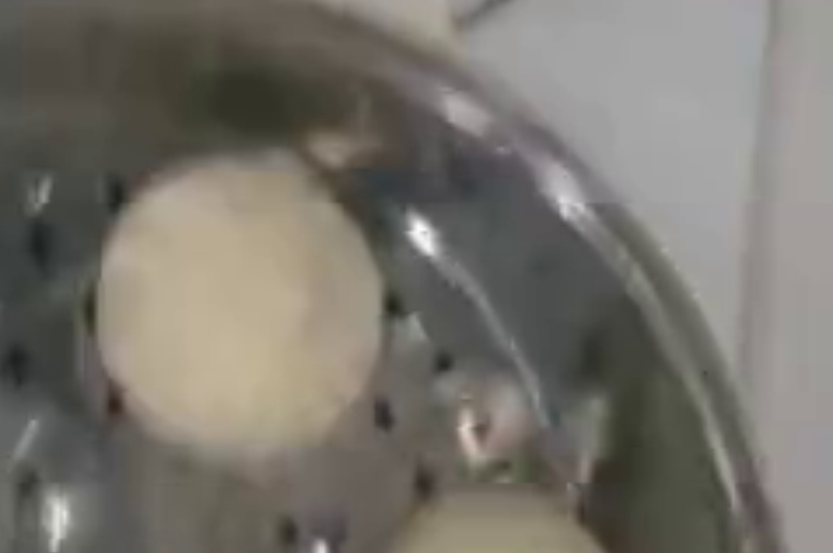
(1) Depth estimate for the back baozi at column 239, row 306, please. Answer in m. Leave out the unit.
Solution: 0.275
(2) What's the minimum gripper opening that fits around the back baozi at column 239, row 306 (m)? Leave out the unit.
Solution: 0.071
